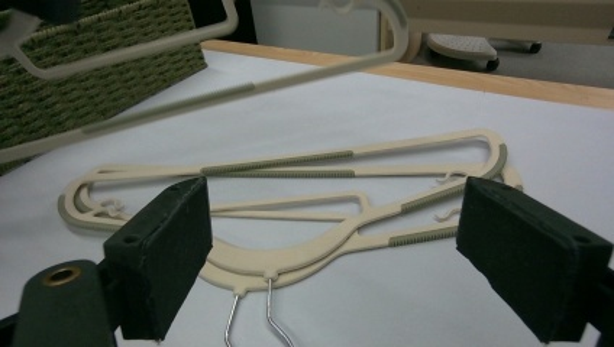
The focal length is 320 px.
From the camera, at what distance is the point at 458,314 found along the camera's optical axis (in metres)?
0.185

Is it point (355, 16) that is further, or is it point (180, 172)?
point (355, 16)

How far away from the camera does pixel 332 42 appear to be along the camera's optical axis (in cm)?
159.8

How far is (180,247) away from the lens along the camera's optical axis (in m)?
0.079

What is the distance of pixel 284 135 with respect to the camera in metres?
0.351

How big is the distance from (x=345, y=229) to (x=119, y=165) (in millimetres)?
258

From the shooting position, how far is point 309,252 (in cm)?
22.9

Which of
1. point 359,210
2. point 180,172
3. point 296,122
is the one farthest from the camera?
point 296,122

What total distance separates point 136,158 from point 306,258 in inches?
9.45

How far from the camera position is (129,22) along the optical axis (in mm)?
416

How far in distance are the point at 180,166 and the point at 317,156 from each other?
0.467 ft

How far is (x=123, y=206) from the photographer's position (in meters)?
0.292

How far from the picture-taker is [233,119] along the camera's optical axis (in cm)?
39.0

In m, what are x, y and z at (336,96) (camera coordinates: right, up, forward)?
(0.038, 0.099, 0.403)

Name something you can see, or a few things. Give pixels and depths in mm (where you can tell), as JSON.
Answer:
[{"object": "green woven basket", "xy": [94, 80], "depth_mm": 401}, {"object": "raised hanger", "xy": [230, 93]}]

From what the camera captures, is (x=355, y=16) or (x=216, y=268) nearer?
(x=216, y=268)

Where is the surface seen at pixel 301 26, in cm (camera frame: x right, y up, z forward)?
(-2.5, 76.5, 163.7)

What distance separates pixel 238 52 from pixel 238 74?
13.1 centimetres
